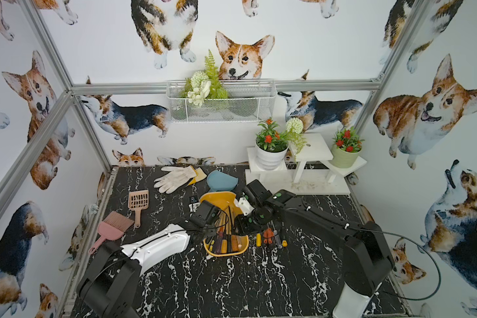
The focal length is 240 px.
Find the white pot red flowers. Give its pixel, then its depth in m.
(267, 160), 0.946 m
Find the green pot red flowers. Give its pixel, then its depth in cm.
(347, 147), 93.5 cm
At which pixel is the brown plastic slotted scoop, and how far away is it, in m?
(137, 200), 1.105 m
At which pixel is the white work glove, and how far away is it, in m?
(168, 183), 1.139 m
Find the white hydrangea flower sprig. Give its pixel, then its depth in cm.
(293, 135), 91.7 cm
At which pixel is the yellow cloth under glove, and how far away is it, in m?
(199, 174), 1.193 m
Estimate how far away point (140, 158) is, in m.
1.239
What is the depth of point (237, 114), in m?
0.990
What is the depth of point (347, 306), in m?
0.599
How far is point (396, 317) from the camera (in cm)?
81.3
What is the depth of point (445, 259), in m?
0.723
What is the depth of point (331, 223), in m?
0.539
